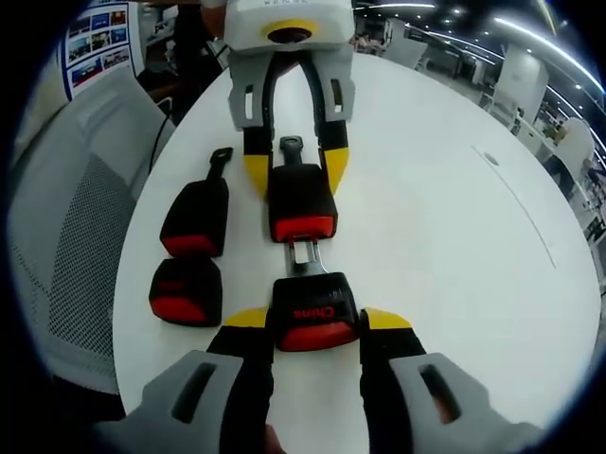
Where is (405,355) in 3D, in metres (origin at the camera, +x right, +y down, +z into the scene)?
(0.038, 0.050, 0.060)

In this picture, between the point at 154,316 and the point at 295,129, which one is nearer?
the point at 154,316

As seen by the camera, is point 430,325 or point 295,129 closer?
point 430,325

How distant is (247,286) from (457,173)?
32.0cm

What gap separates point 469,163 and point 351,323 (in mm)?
346

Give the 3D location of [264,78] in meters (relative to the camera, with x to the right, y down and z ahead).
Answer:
(-0.031, -0.106, 0.112)

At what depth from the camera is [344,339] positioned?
0.350ft

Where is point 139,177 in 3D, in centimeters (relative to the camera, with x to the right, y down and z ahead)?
(-27.5, -8.1, 23.2)

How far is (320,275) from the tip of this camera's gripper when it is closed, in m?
0.030

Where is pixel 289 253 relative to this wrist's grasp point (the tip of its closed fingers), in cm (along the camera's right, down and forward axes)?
(-2.0, -4.0, 3.6)

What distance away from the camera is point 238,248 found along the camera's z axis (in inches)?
6.41

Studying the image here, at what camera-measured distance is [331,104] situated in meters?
0.131

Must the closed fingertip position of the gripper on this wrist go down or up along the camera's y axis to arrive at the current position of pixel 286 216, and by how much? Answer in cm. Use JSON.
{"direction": "up", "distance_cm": 7.0}

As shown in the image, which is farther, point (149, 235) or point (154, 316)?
point (149, 235)

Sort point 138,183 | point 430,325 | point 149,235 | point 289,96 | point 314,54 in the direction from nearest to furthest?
point 314,54 < point 430,325 < point 149,235 < point 138,183 < point 289,96

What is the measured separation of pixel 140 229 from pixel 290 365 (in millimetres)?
205

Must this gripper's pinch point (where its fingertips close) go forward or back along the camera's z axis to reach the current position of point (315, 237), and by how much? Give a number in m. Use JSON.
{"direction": "forward", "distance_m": 0.034}

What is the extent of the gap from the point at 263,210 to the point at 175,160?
179 mm

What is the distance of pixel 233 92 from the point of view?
116 millimetres

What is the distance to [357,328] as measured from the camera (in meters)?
0.108

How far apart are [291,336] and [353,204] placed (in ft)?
0.455

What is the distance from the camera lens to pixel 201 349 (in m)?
0.110

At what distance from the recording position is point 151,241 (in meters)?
0.159

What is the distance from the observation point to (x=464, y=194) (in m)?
0.219

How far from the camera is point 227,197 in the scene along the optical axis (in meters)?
0.168

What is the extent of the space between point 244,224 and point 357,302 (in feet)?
0.386

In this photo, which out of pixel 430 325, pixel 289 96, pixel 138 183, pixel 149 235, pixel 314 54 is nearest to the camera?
pixel 314 54
